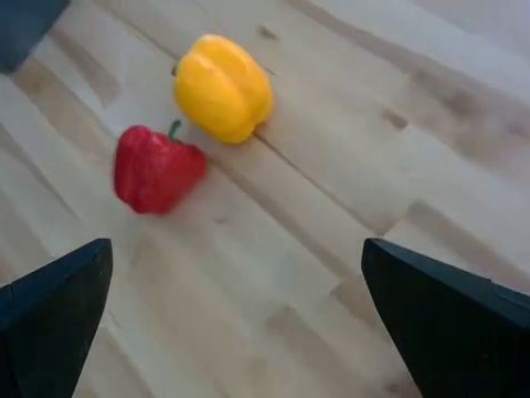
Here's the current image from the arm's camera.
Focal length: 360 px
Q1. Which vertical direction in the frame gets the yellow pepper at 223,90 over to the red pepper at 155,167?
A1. Down.

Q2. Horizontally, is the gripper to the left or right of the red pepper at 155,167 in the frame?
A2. Right.

